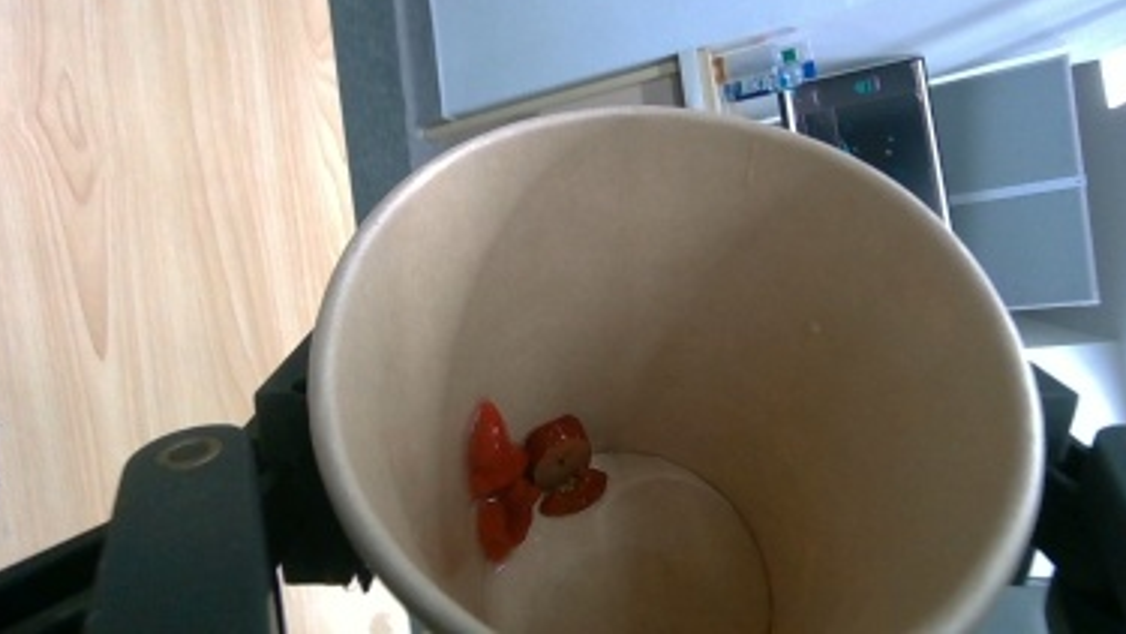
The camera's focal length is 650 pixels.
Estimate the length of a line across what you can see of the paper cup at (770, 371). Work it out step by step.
Real size ≈ 7.5 cm
Opposite edges: (310, 371), (1028, 371)
Size in the image = 1028 − 310 = 718 px
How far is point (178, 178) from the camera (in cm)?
34.5
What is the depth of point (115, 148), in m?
0.316
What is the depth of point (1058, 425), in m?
0.070
